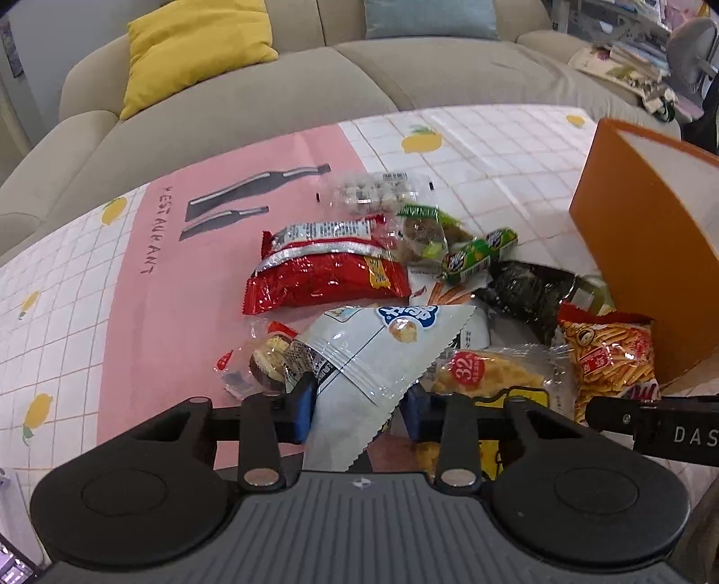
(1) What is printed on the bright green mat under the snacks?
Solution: The mat is pink, not green; it shows cutlery shapes and lettering.
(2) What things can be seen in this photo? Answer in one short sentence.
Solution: A black gripper, several snack packets on a table with a lemon-patterned cover and a pink mat, an orange-brown box, and a beige sofa with cushions.
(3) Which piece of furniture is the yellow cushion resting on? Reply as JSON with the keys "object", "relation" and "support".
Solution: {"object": "yellow cushion", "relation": "on", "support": "beige sofa"}
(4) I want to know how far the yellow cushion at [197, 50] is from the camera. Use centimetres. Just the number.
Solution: 61.5
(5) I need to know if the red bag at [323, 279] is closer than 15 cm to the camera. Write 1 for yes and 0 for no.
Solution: 0
